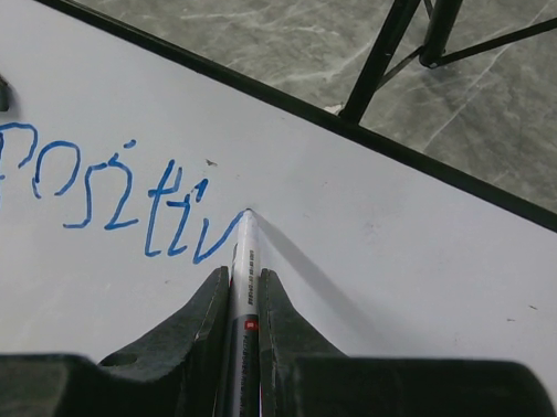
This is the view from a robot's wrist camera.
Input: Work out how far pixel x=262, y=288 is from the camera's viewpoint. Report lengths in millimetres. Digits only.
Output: 126
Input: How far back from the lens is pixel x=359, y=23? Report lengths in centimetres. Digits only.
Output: 43.4
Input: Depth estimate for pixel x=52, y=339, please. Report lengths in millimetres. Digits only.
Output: 250
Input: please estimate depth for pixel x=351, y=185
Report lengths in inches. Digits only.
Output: 7.2
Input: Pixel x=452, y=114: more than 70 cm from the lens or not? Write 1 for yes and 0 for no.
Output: 0
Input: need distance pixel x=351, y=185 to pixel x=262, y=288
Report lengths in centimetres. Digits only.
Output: 7.4
